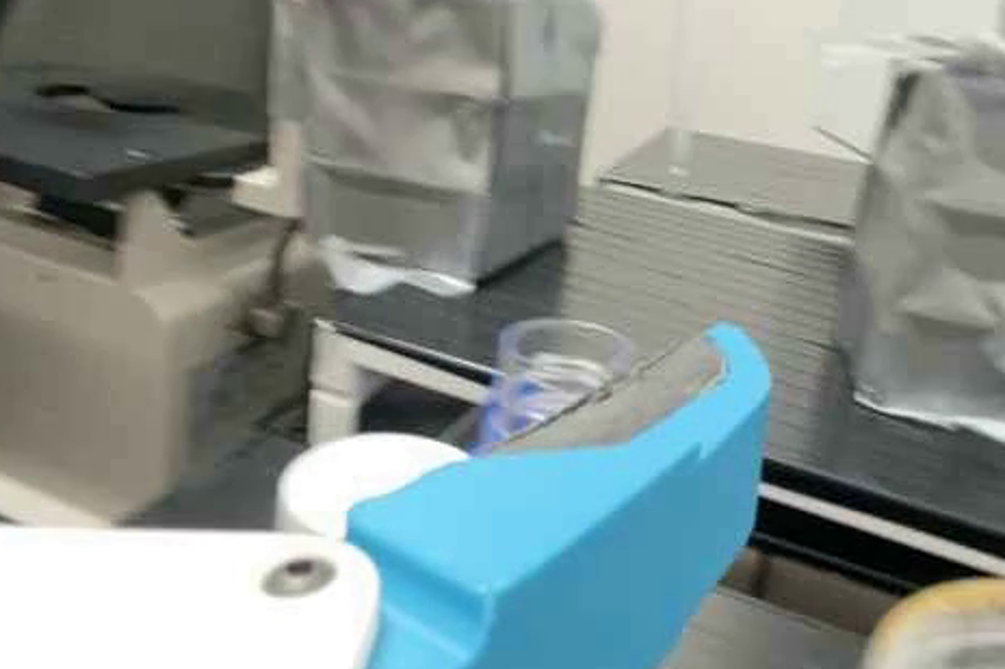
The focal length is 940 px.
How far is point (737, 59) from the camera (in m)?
1.103
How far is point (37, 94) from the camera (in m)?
0.466
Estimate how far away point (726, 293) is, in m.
0.401
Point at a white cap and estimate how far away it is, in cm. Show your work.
Position in the image: (343, 473)
Endpoints: (276, 526), (415, 437)
Size in pixels = sqrt((415 - 276)^2 + (526 - 437)^2) = 165 px
Physical size ≈ 3.3 cm
Distance = focal length * physical size / size in pixels = 940 * 3.3 / 165 = 18.8 cm
